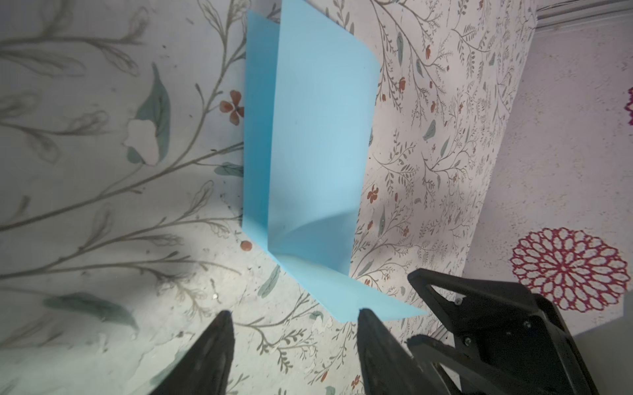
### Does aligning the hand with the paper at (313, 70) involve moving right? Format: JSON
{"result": true}

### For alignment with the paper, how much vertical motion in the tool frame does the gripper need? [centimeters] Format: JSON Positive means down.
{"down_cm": -9.1}

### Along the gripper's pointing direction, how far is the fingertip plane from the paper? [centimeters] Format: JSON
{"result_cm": 7.5}

